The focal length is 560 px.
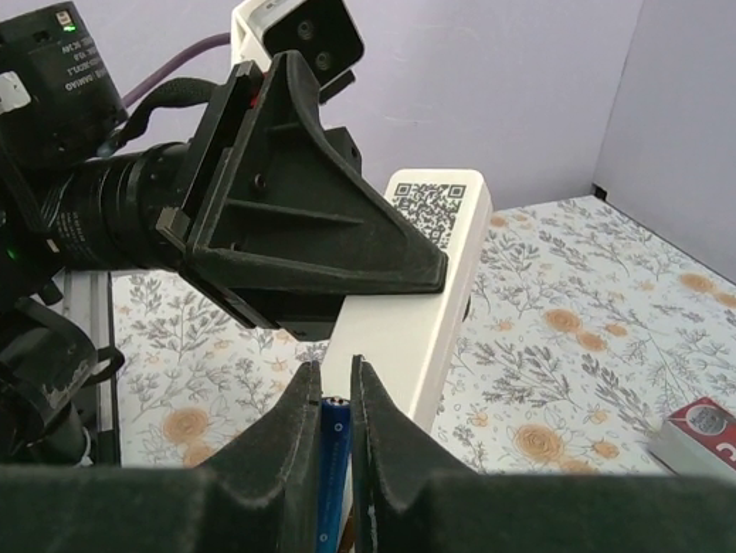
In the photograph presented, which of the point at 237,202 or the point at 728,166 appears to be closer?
the point at 237,202

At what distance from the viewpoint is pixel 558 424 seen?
1.607 feet

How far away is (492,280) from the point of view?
674 mm

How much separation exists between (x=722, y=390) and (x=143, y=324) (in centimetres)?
57.9

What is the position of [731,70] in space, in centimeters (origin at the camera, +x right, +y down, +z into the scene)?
(43.0, -24.4, 68.7)

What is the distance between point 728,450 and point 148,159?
0.453 m

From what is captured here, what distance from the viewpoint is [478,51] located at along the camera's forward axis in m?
0.717

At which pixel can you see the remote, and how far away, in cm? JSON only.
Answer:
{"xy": [387, 349], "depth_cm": 16.7}

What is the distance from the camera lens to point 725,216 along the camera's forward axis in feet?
2.359

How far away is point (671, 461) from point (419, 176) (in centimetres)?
38.6

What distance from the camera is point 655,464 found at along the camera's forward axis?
45.8 cm

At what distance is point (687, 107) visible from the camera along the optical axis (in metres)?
0.746

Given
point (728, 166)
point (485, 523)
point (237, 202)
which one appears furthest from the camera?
point (728, 166)

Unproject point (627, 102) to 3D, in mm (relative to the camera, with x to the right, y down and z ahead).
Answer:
(374, -250, 831)

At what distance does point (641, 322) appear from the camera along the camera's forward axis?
0.616 meters

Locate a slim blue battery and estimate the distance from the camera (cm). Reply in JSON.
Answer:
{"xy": [333, 468], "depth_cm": 12.9}

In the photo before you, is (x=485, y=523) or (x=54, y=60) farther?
(x=54, y=60)

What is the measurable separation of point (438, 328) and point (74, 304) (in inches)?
22.13

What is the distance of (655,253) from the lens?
74.2cm
